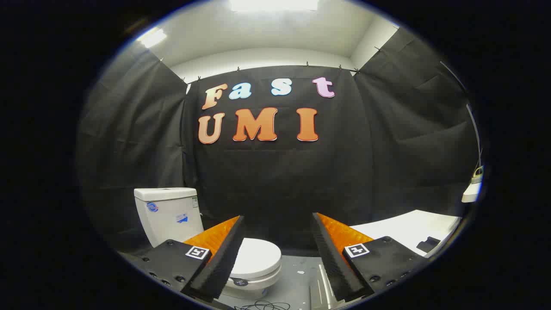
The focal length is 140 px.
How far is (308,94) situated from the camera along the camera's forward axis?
126.3 centimetres

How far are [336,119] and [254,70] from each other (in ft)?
3.999

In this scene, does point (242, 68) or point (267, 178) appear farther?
point (242, 68)

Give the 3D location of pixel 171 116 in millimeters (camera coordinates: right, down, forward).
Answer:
(-1353, -640, 1289)

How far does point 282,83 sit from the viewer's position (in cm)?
132.1

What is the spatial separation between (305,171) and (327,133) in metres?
0.446

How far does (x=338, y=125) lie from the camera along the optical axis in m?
1.194

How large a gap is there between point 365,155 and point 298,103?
857 millimetres

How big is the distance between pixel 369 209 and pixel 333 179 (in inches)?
21.18

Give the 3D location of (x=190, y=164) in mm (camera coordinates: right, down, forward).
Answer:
(-1050, 48, 1413)

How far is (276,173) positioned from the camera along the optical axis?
123.6 cm

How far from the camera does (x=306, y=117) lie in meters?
1.238

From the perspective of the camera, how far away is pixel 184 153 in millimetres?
1414

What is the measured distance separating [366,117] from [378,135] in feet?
0.764

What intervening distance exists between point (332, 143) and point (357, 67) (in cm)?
140.2

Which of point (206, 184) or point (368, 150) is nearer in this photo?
point (368, 150)

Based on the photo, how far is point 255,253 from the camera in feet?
1.665

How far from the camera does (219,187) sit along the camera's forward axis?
1.320m

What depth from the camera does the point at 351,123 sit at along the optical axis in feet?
3.866

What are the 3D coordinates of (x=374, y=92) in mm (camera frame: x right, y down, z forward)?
(1050, -868, 1116)
